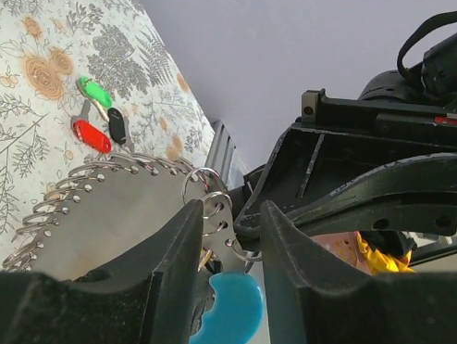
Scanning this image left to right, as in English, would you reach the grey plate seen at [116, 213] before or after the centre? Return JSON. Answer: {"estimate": "before"}
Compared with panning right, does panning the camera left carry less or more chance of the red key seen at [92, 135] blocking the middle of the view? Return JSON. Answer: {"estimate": "more"}
